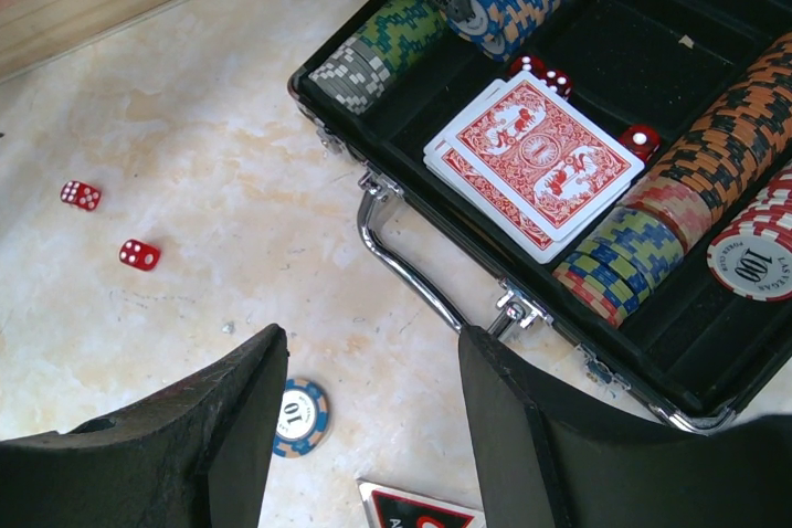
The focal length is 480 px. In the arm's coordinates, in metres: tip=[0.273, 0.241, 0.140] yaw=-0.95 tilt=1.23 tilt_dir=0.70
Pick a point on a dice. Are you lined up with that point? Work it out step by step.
Dice: at (80, 196)
Going straight down, the gripper lands at: (427, 381)
Offset right in the picture: about -0.246 m
Offset up in the picture: about 0.135 m
Picture right, in the arm's axes = (cos(yaw), sin(yaw)) = (cos(-0.95), sin(-0.95)) = (0.582, -0.813)
Picture up, in the arm's axes = (-sin(yaw), cos(yaw)) = (0.813, 0.582)
Move = offset right * picture right + offset up * picture up = -0.246 * (0.582, -0.813) + 0.135 * (0.813, 0.582) = (-0.033, 0.279) m
New position = tip + move = (0.273, 0.241) + (-0.033, 0.279) = (0.240, 0.520) m
Distance to move = sqrt((-0.033)^2 + 0.279^2) = 0.281 m
Lined up (within 0.02 m)? 0.281 >= 0.02, so no
